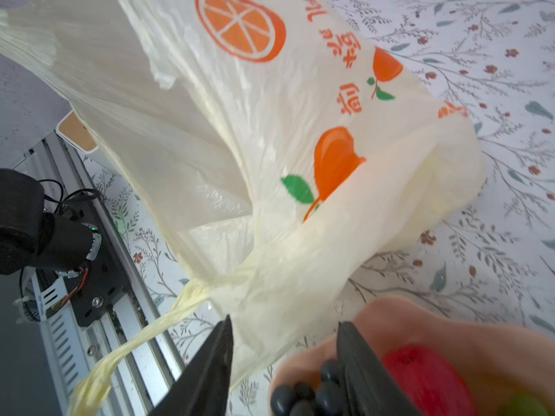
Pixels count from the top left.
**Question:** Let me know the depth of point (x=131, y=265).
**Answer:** 32.7 cm.

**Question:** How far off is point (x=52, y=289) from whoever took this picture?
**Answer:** 34.1 cm.

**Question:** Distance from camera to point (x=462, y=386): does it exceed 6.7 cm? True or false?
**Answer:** True.

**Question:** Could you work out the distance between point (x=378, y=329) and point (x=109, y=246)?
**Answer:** 35.3 cm.

